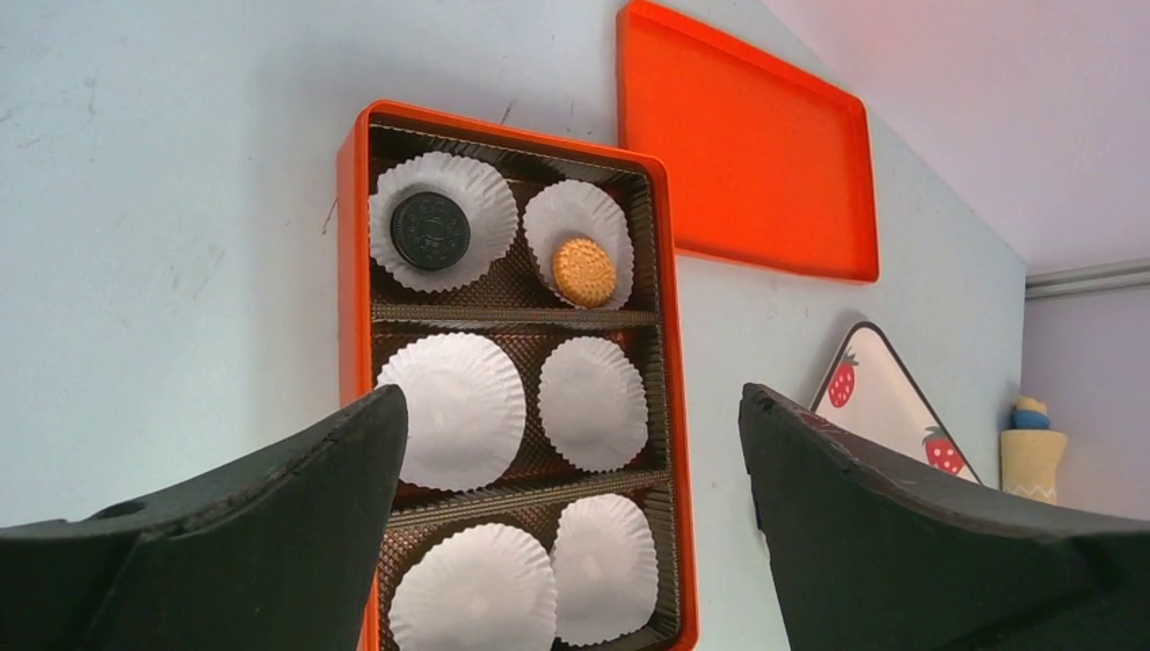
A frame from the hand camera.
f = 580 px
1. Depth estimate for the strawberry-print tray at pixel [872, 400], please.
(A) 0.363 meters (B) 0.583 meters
B
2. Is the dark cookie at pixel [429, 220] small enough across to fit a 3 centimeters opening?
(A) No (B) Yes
A
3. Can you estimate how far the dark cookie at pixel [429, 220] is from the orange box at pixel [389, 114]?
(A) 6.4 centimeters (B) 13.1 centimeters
A
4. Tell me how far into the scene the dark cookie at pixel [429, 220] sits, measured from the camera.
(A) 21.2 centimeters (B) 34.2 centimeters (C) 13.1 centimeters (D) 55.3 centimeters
B
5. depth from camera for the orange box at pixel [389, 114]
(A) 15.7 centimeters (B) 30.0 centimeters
B
